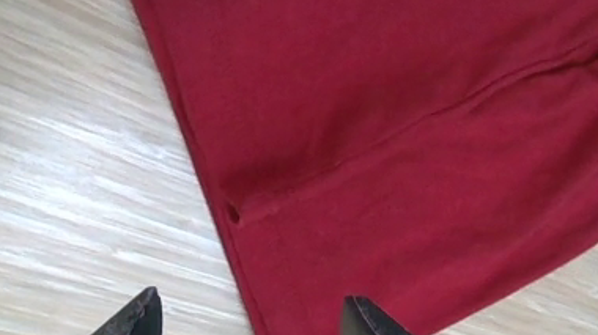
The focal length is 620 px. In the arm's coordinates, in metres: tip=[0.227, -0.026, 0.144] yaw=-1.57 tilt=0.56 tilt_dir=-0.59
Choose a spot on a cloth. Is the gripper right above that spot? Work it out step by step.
Cloth: at (441, 88)
Spot straight below the gripper: (153, 147)
Offset right in the picture ≈ 0.138 m
Offset up in the picture ≈ 0.018 m
Picture right, in the arm's axes = (cos(yaw), sin(yaw)) = (cos(-1.57), sin(-1.57)) = (0.001, -1.000)
Picture up, in the arm's axes = (-sin(yaw), cos(yaw)) = (1.000, 0.001)
Move = offset right · picture right + offset up · picture up = 0.138 · (0.001, -1.000) + 0.018 · (1.000, 0.001) = (0.018, -0.138) m
Goal = tip + move = (0.227, -0.026) + (0.018, -0.138) = (0.245, -0.164) m
Distance to move = √(0.018² + (-0.138)²) = 0.139 m
Lined up (within 0.02 m)? 0.139 ≥ 0.02, so no
